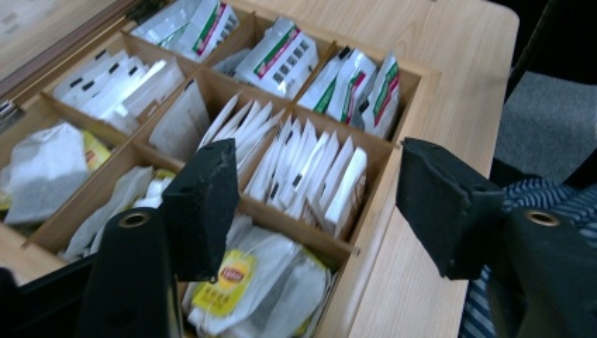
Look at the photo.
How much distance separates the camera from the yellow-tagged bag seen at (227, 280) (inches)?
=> 6 in
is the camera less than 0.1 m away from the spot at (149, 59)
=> no
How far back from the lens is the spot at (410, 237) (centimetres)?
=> 23 cm
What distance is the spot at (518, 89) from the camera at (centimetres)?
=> 132 cm
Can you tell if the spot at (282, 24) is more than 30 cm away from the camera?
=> no
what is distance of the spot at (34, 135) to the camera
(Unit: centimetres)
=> 18 cm
